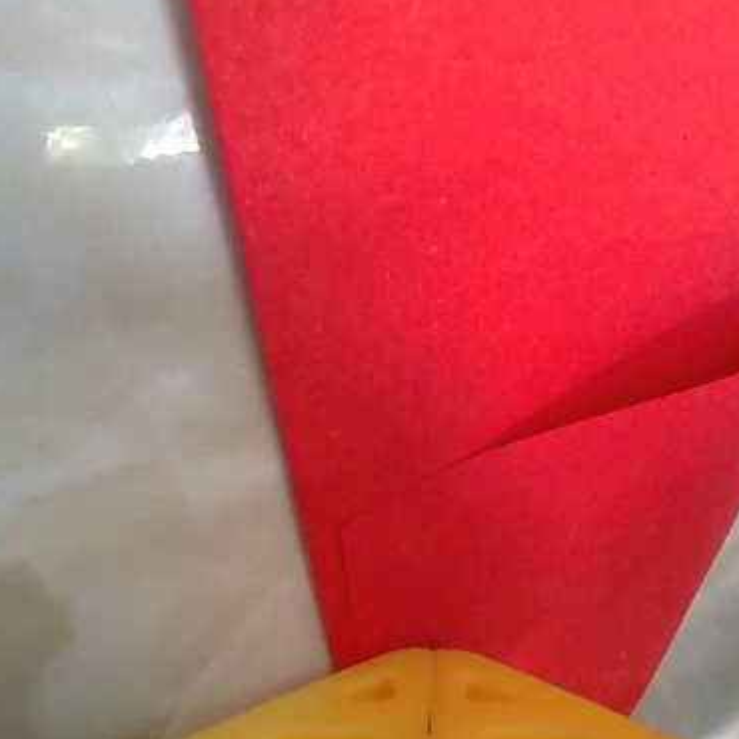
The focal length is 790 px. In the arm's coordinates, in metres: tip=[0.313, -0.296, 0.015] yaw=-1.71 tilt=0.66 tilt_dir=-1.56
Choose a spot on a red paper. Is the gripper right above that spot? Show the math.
Red paper: at (542, 154)
Where the gripper would land: (423, 681)
Gap right in the image ≈ 0.014 m
Gap up in the image ≈ 0.060 m
Image right, in the arm's axes = (cos(yaw), sin(yaw)) = (cos(-1.71), sin(-1.71)) = (-0.139, -0.990)
Image up, in the arm's axes = (-sin(yaw), cos(yaw)) = (0.990, -0.139)
Move = gap right × image right + gap up × image up = 0.014 × (-0.139, -0.990) + 0.060 × (0.990, -0.139) = (0.057, -0.022) m
Target = tip + move = (0.313, -0.296) + (0.057, -0.022) = (0.370, -0.318) m
Distance to move = √(0.057² + (-0.022)²) = 0.061 m
Lined up (within 0.02 m)? 0.061 ≥ 0.02, so no
